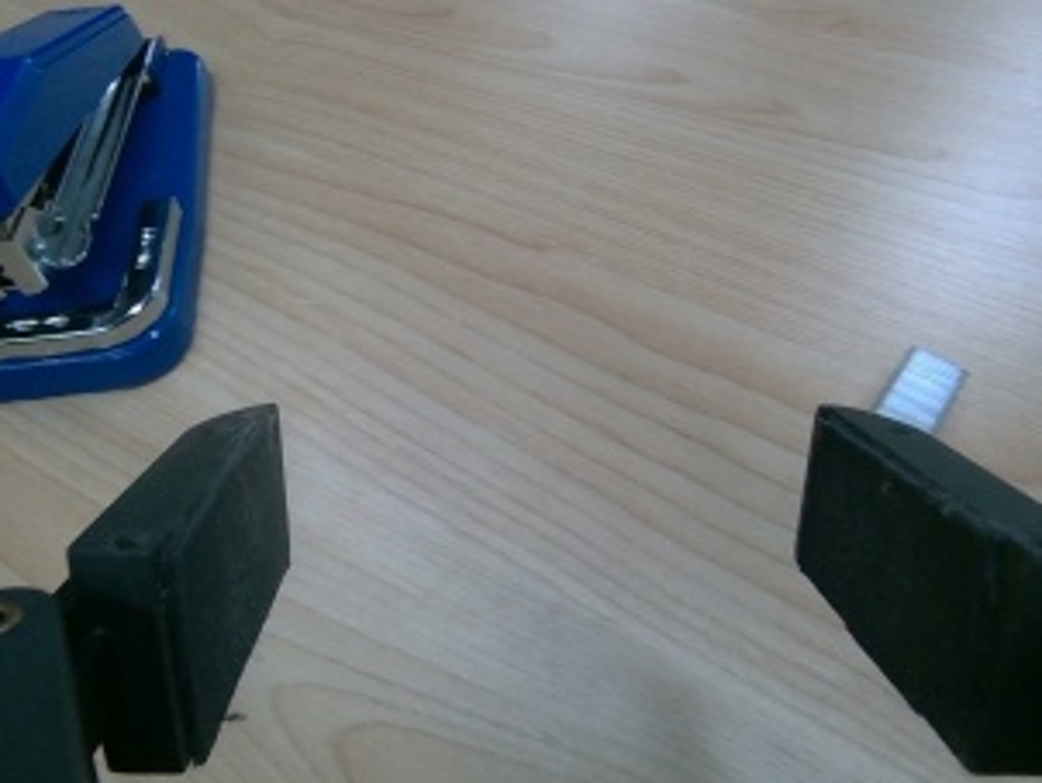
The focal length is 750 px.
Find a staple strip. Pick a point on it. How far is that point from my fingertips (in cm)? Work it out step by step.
Where the fingertips would meet: pixel (544, 457), depth ≈ 11.2 cm
Staple strip: pixel (922, 384), depth ≈ 16.6 cm
Ahead = object depth − fingertip depth = 16.6 − 11.2 = 5.4 cm
Right of the fingertips ≈ 8.9 cm
Down from the fingertips ≈ -1.3 cm
Total distance = √(ahead² + right² + down²) = √(5.4² + 8.9² + (-1.3)²) = 10.5 cm
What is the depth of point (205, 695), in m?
0.07
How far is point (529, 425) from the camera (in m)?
0.17
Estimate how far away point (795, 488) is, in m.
0.16
